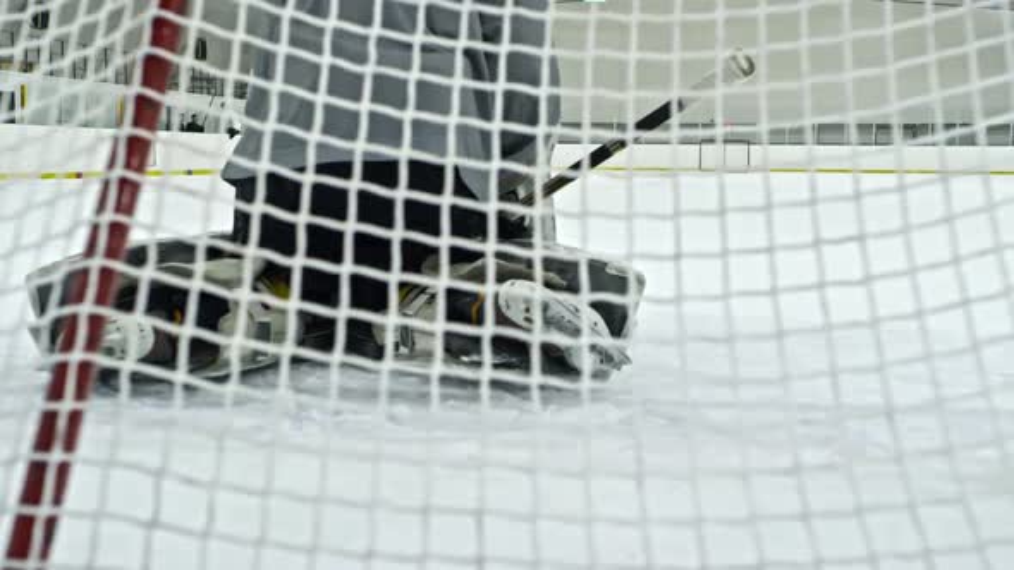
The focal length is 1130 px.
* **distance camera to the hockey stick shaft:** 8 ft
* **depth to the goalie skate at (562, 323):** 7 ft
